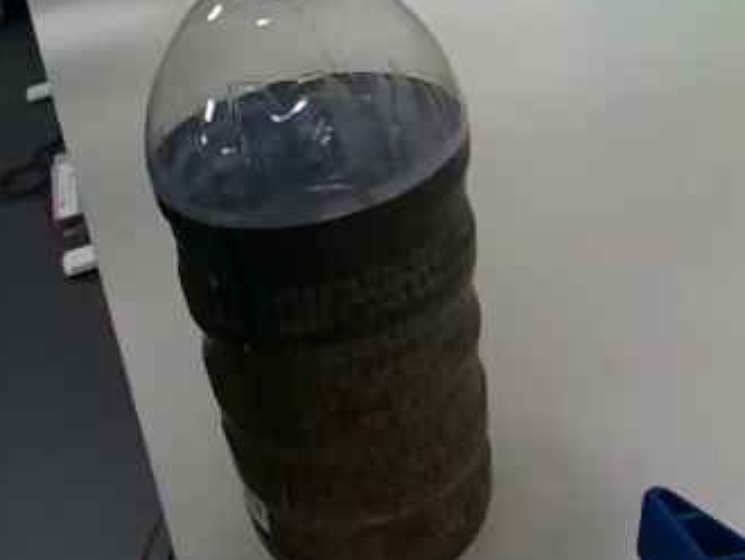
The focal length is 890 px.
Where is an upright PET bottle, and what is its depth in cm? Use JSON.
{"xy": [323, 224], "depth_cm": 16.4}
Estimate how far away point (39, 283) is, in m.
1.93
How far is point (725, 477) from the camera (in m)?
0.24
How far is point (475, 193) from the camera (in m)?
0.39
